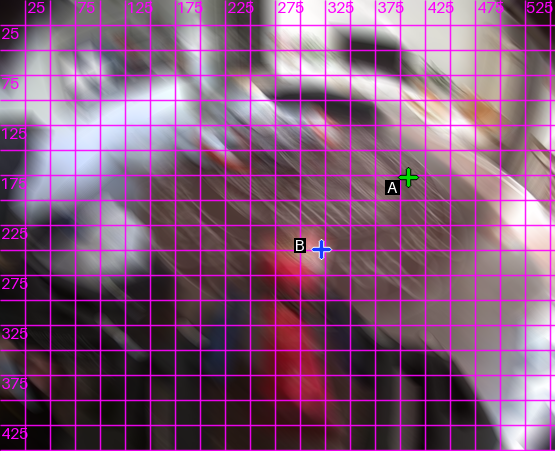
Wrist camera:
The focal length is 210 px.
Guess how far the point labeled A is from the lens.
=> 22.3cm
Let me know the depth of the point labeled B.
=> 12.8cm
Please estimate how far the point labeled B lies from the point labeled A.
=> 18.4cm
